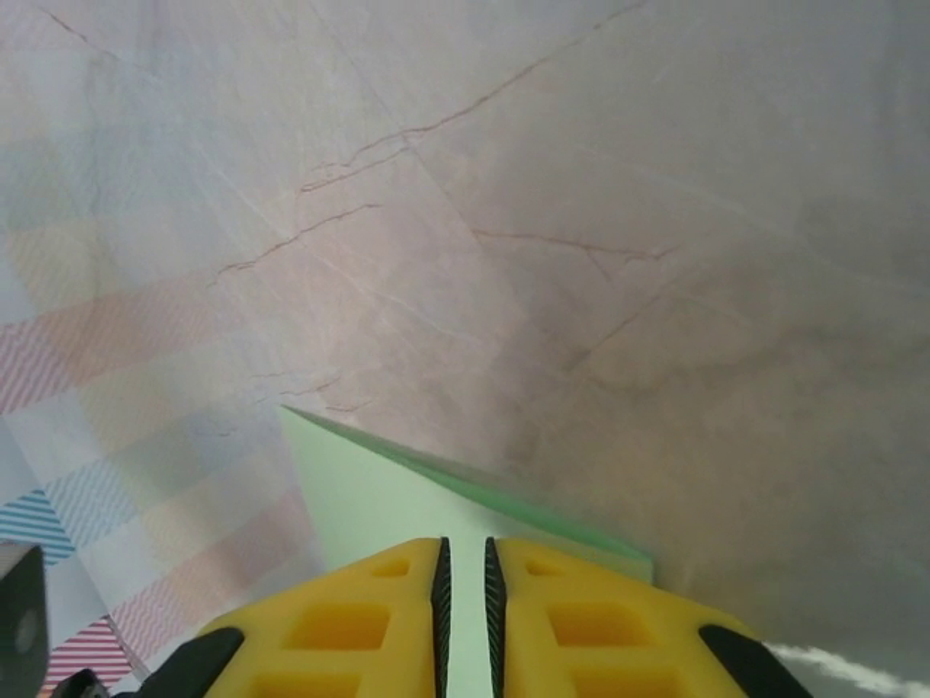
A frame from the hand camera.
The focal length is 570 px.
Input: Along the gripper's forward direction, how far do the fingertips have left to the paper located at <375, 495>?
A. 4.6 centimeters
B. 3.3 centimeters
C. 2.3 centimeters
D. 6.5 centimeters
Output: B
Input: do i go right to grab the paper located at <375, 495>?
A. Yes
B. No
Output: B
